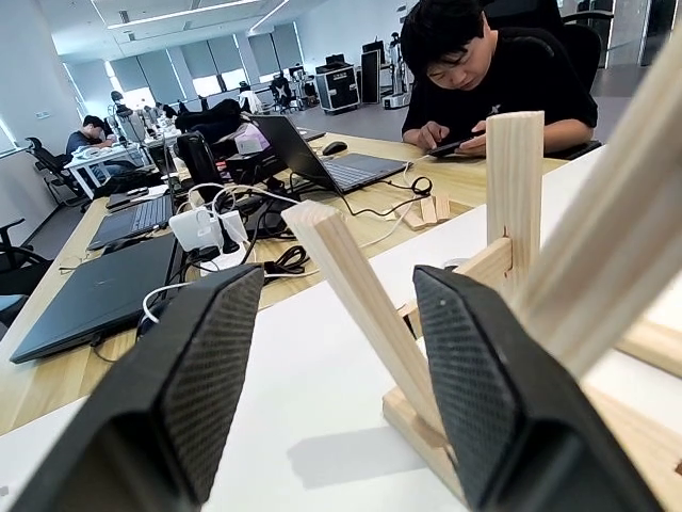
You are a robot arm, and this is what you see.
Q: Looking at this photo, what's the depth of the spot at x=143, y=245?
(A) 78.3 cm (B) 36.8 cm (C) 17.3 cm (D) 8.1 cm
A: (A)
Q: need distance the spot at x=143, y=245 to the spot at x=329, y=189
(A) 49.1 cm (B) 78.4 cm
A: (A)
Q: Estimate depth: the spot at x=294, y=184.
(A) 60.3 cm (B) 305.0 cm (C) 177.6 cm (D) 103.5 cm
A: (D)
